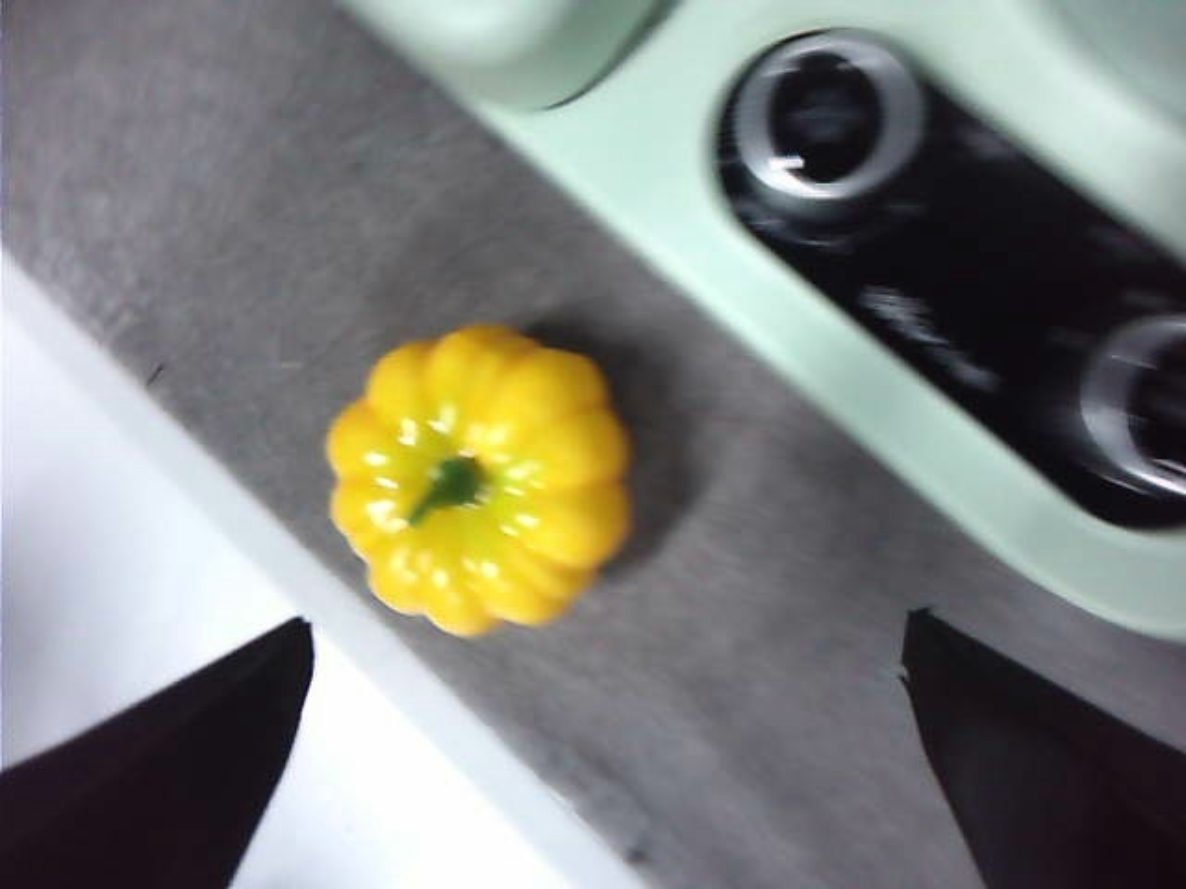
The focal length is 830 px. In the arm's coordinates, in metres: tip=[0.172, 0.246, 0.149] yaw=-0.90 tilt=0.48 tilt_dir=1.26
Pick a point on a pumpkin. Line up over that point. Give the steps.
Pumpkin: pixel (484, 478)
Spot straight below the gripper: (727, 555)
Error right in the image: about -0.054 m
Error up in the image: about 0.022 m
Image right, in the arm's axes = (cos(yaw), sin(yaw)) = (cos(-0.90), sin(-0.90)) = (0.622, -0.783)
Image up, in the arm's axes = (-sin(yaw), cos(yaw)) = (0.783, 0.622)
Move = error right * image right + error up * image up = -0.054 * (0.622, -0.783) + 0.022 * (0.783, 0.622) = (-0.016, 0.056) m
New position = tip + move = (0.172, 0.246) + (-0.016, 0.056) = (0.156, 0.302) m
Distance to move = sqrt((-0.016)^2 + 0.056^2) = 0.058 m
Lined up before moving (within 0.02 m)? 0.058 >= 0.02, so no
